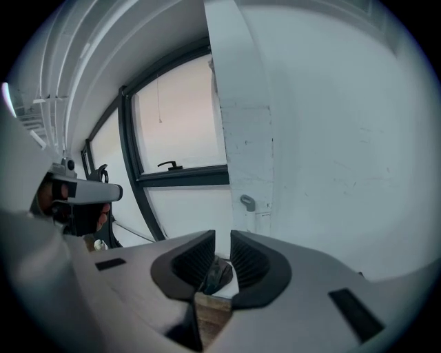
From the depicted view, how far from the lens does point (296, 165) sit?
241 mm

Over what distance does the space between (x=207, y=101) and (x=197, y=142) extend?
25.3 cm

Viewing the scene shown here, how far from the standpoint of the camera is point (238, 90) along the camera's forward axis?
185 mm

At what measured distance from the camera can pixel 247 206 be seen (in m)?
0.264

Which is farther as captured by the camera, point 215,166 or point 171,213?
point 171,213

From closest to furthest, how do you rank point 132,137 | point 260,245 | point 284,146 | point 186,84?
point 260,245 < point 284,146 < point 186,84 < point 132,137

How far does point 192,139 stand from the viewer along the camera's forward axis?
2.040 feet

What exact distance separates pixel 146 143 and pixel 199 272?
3.146 feet

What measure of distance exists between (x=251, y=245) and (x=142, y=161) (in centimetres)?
105.4

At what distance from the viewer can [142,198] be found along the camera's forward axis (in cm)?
83.1

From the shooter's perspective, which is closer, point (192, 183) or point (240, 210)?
point (240, 210)

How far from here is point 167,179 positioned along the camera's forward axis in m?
0.696

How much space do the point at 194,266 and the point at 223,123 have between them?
0.245m

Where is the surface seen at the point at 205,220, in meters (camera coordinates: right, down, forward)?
(-0.135, 0.334, 0.780)

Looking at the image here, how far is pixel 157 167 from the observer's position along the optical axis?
30.15 inches

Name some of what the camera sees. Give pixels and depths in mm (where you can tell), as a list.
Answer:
- white pillar (237, 137): 219 mm
- small hook (247, 202): 259 mm
- dark bag (215, 274): 672 mm
- window (182, 117)

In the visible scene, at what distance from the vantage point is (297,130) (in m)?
0.216

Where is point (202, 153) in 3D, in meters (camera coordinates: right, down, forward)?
(-0.125, -0.153, 0.636)
